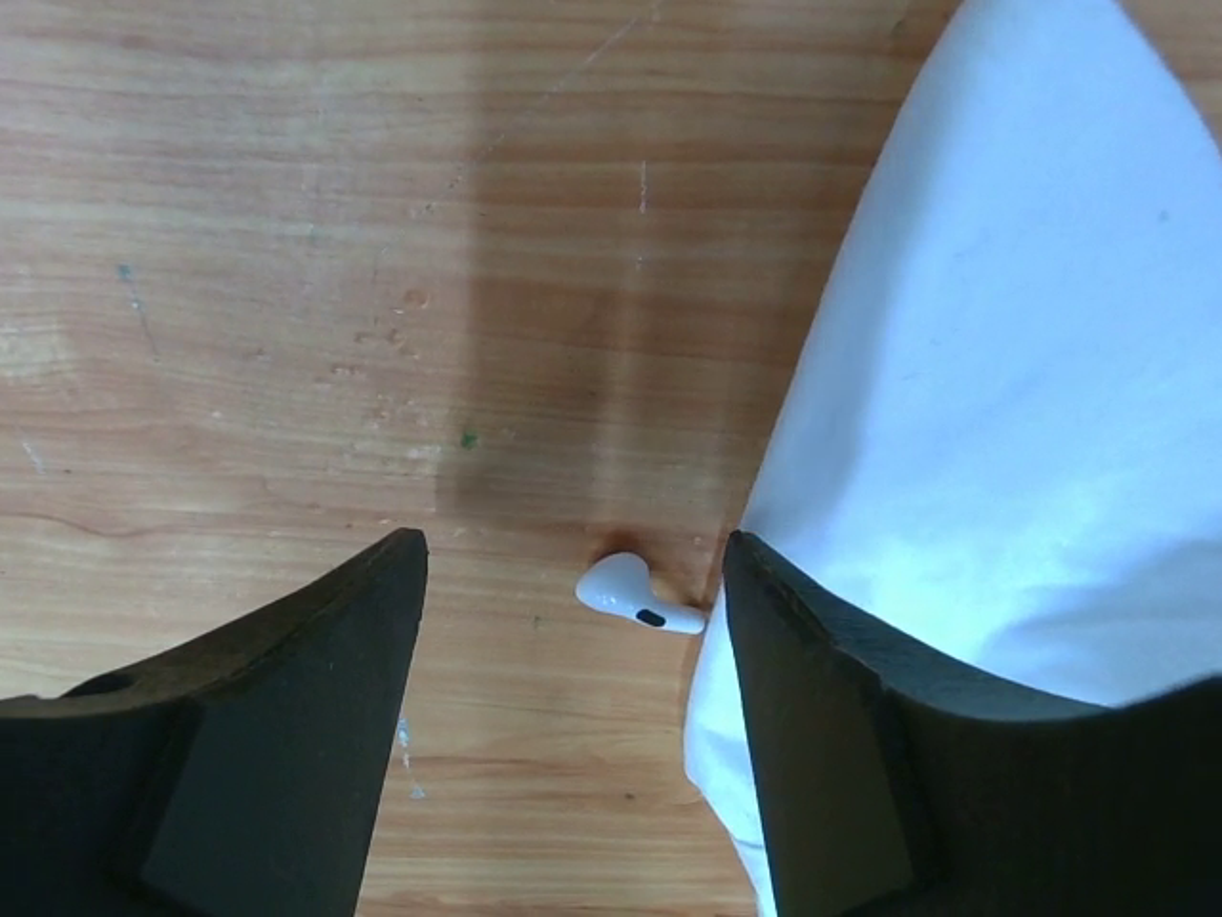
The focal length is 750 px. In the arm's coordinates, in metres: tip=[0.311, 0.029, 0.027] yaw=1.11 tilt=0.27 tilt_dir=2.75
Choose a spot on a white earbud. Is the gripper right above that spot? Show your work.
White earbud: at (613, 587)
Where the gripper would land: (576, 511)
Offset right in the image ≈ 0.008 m
Offset up in the image ≈ -0.013 m
Image right, in the arm's axes = (cos(yaw), sin(yaw)) = (cos(1.11), sin(1.11)) = (0.445, 0.896)
Image up, in the arm's axes = (-sin(yaw), cos(yaw)) = (-0.896, 0.445)
Move = offset right · image right + offset up · image up = 0.008 · (0.445, 0.896) + (-0.013) · (-0.896, 0.445) = (0.015, 0.001) m
Goal = tip + move = (0.311, 0.029) + (0.015, 0.001) = (0.326, 0.030) m
Length of the move = √(0.015² + 0.001²) = 0.015 m
Lined up (within 0.02 m)? 0.015 < 0.02, so yes
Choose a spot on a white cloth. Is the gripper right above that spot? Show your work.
White cloth: at (990, 469)
Where the gripper would land: (576, 511)
Offset right in the image ≈ 0.081 m
Offset up in the image ≈ 0.018 m
Image right, in the arm's axes = (cos(yaw), sin(yaw)) = (cos(1.11), sin(1.11)) = (0.445, 0.896)
Image up, in the arm's axes = (-sin(yaw), cos(yaw)) = (-0.896, 0.445)
Move = offset right · image right + offset up · image up = 0.081 · (0.445, 0.896) + 0.018 · (-0.896, 0.445) = (0.020, 0.081) m
Goal = tip + move = (0.311, 0.029) + (0.020, 0.081) = (0.331, 0.110) m
Length of the move = √(0.020² + 0.081²) = 0.083 m
Lined up (within 0.02 m)? 0.083 ≥ 0.02, so no
